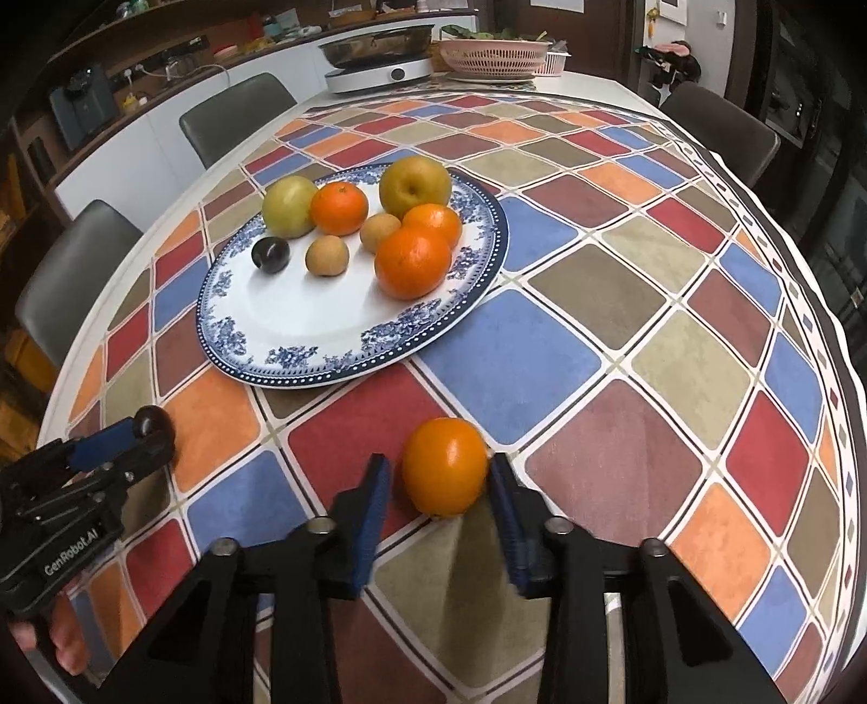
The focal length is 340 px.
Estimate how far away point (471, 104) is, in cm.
38.3
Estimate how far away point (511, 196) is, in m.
0.230
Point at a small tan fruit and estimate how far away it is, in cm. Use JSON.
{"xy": [326, 258], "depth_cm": 18.0}
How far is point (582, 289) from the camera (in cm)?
17.6
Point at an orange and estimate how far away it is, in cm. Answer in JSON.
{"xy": [444, 463], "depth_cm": 10.9}
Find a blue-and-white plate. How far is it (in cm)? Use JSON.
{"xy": [293, 328], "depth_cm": 17.6}
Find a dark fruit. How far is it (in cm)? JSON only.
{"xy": [269, 253], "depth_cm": 19.0}
